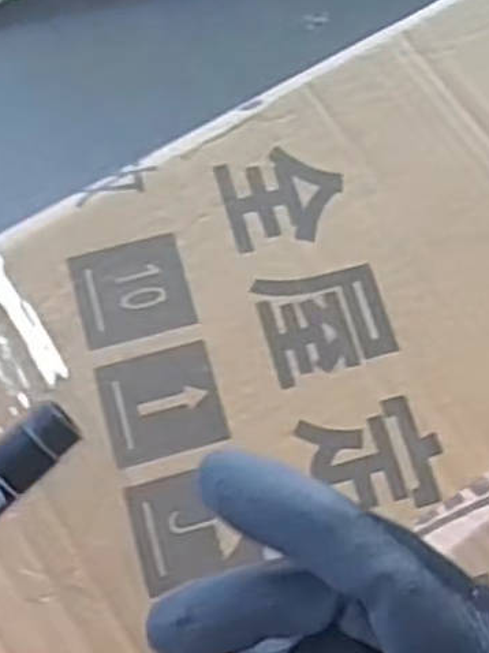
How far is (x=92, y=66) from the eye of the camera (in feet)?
1.605

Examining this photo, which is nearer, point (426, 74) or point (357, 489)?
point (357, 489)

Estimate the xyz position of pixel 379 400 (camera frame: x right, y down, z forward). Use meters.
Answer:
(0.052, 0.029, 0.355)

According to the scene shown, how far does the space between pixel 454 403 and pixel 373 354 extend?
3.6 centimetres

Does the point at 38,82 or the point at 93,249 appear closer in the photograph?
the point at 93,249

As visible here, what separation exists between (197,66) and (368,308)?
0.625 ft

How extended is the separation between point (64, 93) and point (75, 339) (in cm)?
17.8

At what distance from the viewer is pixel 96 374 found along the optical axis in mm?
353

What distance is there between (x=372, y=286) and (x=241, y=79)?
0.167 m

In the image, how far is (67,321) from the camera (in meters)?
0.361

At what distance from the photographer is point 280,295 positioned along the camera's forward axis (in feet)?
1.210

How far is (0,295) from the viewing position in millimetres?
362

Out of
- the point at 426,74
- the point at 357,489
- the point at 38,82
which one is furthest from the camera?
the point at 38,82

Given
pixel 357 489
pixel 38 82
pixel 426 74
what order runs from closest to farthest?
pixel 357 489 → pixel 426 74 → pixel 38 82

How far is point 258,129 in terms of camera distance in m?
0.399

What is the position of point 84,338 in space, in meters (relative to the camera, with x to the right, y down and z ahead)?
(-0.062, 0.005, 0.359)

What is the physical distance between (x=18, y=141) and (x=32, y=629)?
253mm

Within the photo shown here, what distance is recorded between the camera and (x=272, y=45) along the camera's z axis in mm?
492

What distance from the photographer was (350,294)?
371 millimetres

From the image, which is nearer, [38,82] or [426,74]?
[426,74]

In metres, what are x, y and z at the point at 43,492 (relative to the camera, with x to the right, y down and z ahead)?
(-0.074, 0.061, 0.333)

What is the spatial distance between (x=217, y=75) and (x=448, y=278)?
18.4cm

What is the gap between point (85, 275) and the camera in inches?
14.51
